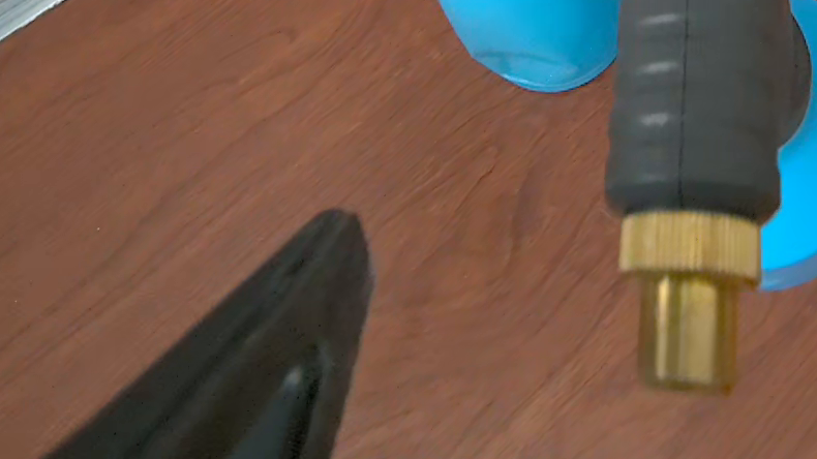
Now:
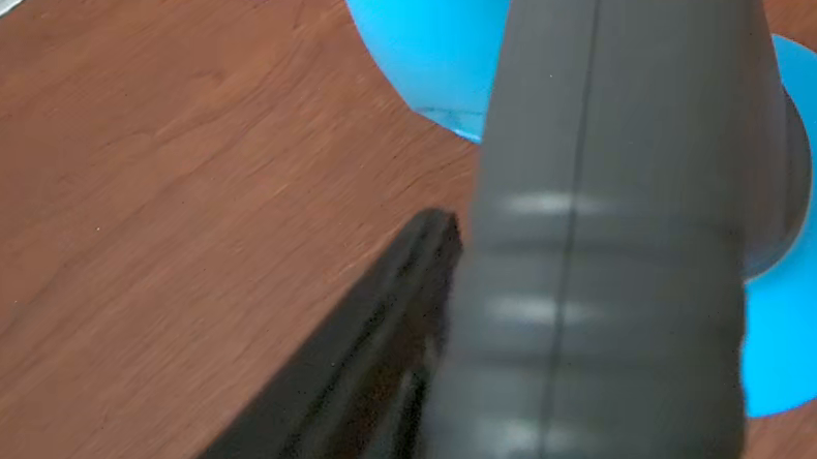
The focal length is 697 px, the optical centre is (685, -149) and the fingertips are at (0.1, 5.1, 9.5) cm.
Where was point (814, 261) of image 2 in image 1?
[812, 149]
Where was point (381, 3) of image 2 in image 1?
out of view
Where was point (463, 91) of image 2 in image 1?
[521, 37]
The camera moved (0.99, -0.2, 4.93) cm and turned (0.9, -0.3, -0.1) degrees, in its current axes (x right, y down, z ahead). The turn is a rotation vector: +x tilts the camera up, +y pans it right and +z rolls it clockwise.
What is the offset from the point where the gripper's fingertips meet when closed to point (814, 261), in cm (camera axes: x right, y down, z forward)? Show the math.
Same point in image 1: (812, 149)
Lens distortion: small
With the camera's turn undone = (812, 149) rotated by (-0.9, 0.3, 0.1) degrees = (816, 163)
Shift in y = 163 - 261 = -98 px
Pixels from centre = 163 - (-149) = 312 px
Depth = (focal length · move down - pixels from centre · move ahead) / shift = (697 · (-0.2) - 312 · 4.93) / (-98) = (-139.4 - 1538.16) / (-98) = -1677.56 / (-98) = 17.1 cm
Right of the camera ≈ 3.2 cm
Down from the camera ≈ 9.4 cm
From the fingertips = (right, down, depth) - fingertips = (3.2, 9.4, 17.1) - (0.1, 5.1, 9.5) = (3.1, 4.3, 7.6) cm
Is that point where the fingertips would close? no
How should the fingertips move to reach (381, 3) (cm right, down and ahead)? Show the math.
Same point in image 1: out of view, so can't triangulate
Depth ≈ 21.9 cm
Right of the camera ≈ -9.5 cm
Down from the camera ≈ 4.5 cm
From the fingertips = (right, down, depth) - fingertips = (-9.5, 4.5, 21.9) - (0.1, 5.1, 9.5) = (-9.6, -0.6, 12.4) cm
Is that point where the fingertips would close? no
